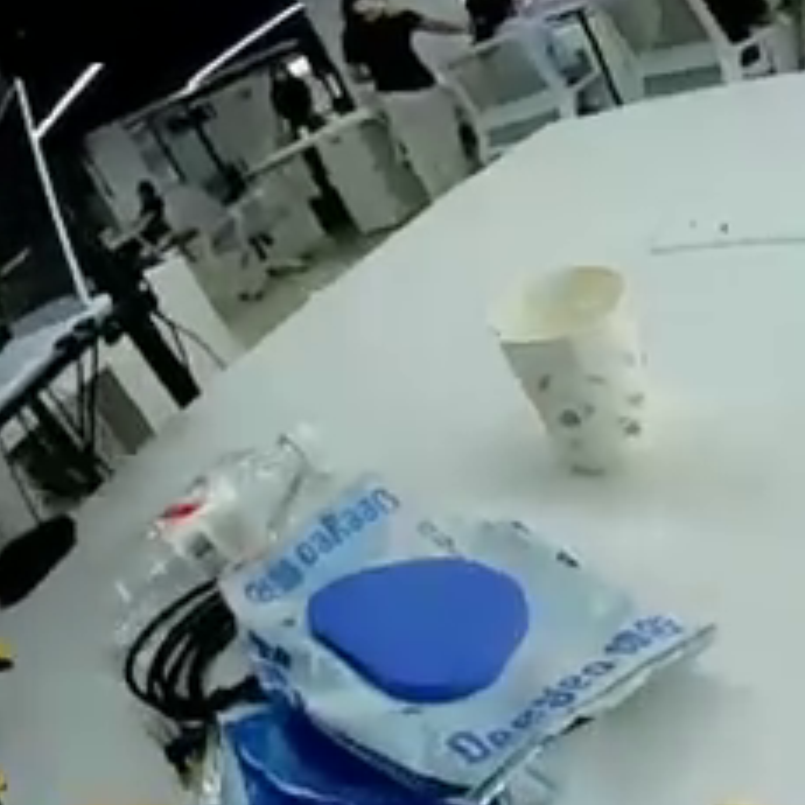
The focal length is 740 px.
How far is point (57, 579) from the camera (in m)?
0.568
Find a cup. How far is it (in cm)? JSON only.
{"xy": [579, 358], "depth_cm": 30.6}
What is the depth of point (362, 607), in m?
0.297
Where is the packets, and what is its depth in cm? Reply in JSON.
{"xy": [446, 666], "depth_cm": 24.4}
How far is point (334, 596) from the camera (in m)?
0.311
